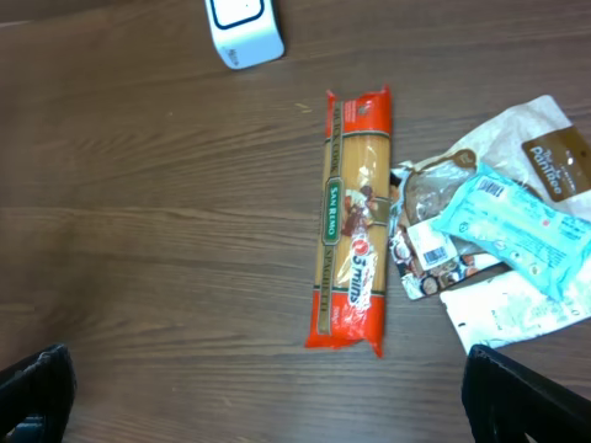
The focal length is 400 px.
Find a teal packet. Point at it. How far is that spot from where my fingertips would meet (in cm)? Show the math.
Where the fingertips would meet: pixel (266, 366), depth ≈ 9.5 cm
Teal packet: pixel (539, 239), depth ≈ 37.1 cm
Forward = object depth − fingertip depth = 37.1 − 9.5 = 27.6 cm
Right of the fingertips ≈ 25.5 cm
Down from the fingertips ≈ -1.7 cm
Total distance = √(forward² + right² + down²) = √(27.6² + 25.5² + (-1.7)²) = 37.6 cm
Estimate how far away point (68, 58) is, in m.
0.727
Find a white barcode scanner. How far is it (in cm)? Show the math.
Location: (244, 31)
Edge pixels: (213, 37), (274, 21)
Size in pixels = √((274 − 213)² + (37 − 21)²) = 63 px
Real size ≈ 8.6 cm
Distance from the camera = focal length × real size / size in pixels = 400 × 8.6 / 63 = 54.6 cm
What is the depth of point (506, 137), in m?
0.427
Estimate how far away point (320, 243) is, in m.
0.470
